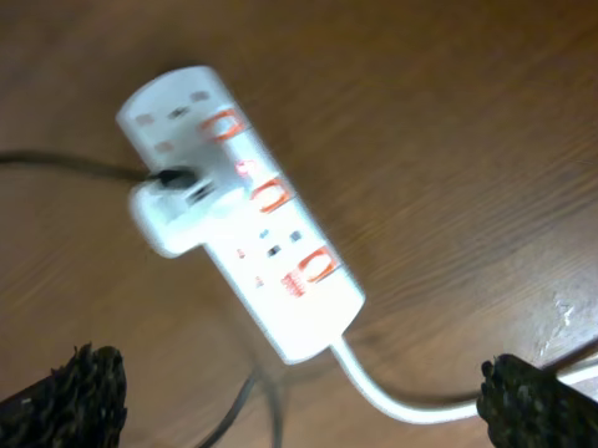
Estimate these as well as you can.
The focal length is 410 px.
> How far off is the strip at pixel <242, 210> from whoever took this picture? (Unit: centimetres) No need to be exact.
About 25 centimetres
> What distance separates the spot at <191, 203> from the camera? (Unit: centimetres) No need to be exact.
About 24 centimetres
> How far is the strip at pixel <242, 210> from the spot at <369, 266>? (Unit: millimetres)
About 96 millimetres
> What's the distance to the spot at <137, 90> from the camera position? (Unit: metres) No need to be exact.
About 0.30 metres
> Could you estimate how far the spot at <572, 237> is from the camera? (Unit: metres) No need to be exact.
About 0.25 metres
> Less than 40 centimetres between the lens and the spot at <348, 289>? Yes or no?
Yes
